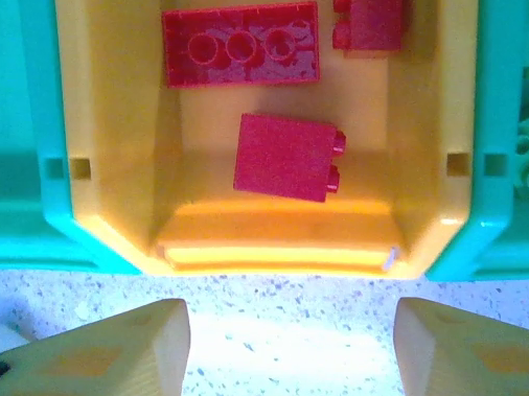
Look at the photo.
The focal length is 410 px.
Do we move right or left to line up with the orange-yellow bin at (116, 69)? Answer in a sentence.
Relative to the gripper, the orange-yellow bin at (116, 69) is on the left.
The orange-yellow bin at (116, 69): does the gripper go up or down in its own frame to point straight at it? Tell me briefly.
Go up.
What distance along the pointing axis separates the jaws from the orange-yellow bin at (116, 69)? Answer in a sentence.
To be level with the orange-yellow bin at (116, 69), the gripper must still advance 68 mm.
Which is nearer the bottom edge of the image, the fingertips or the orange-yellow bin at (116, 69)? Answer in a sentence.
The fingertips are nearer the bottom of the image than the orange-yellow bin at (116, 69).
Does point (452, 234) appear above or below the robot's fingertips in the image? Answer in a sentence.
Point (452, 234) appears above the robot's fingertips in the image.
